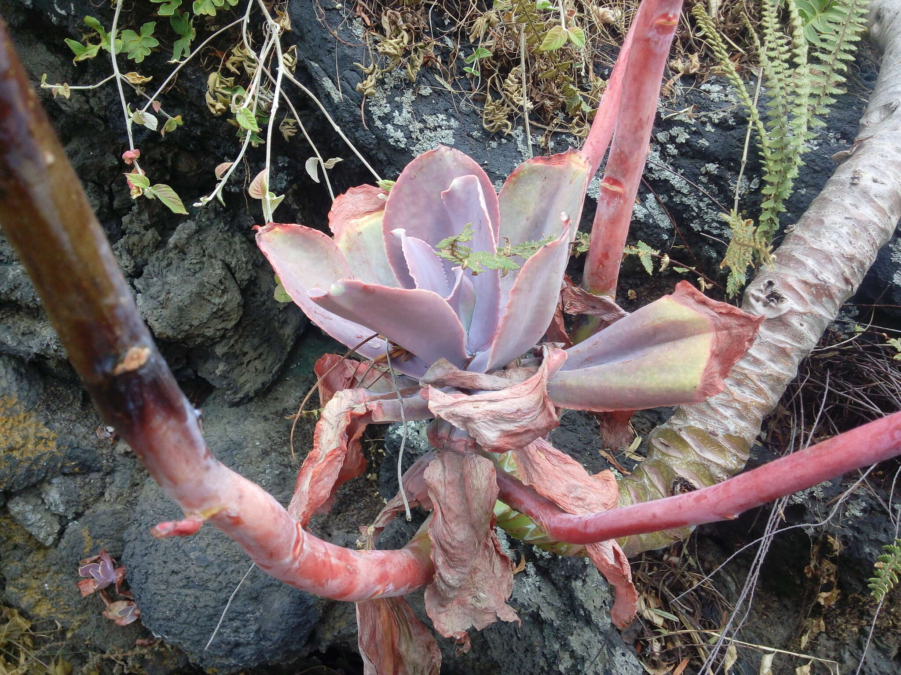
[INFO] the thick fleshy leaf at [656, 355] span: 12 cm.
